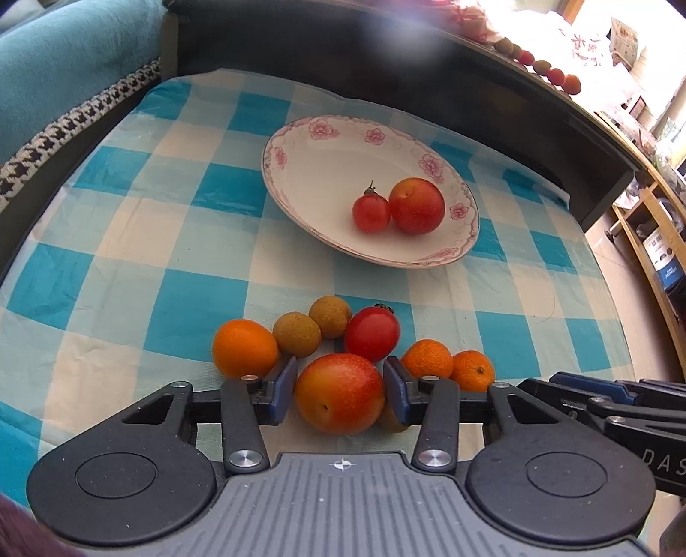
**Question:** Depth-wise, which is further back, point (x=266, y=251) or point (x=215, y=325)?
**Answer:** Point (x=266, y=251) is farther.

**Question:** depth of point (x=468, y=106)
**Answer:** Around 29.8 centimetres.

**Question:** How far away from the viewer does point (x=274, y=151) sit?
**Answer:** Roughly 23.3 centimetres from the viewpoint.

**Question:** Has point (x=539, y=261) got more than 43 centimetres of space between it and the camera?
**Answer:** no

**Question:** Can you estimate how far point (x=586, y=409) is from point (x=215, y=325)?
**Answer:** ~19.8 centimetres

